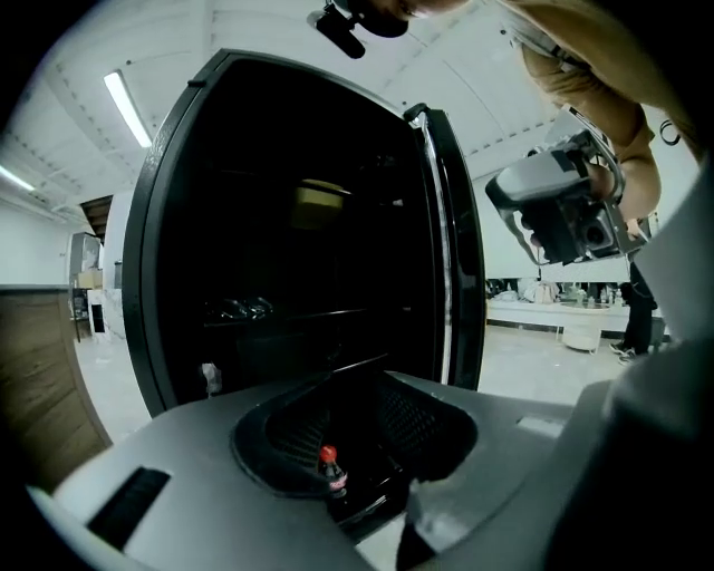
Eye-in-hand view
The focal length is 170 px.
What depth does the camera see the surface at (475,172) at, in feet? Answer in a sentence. The depth is 7.2 feet.
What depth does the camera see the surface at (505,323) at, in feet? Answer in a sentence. The depth is 5.8 feet.
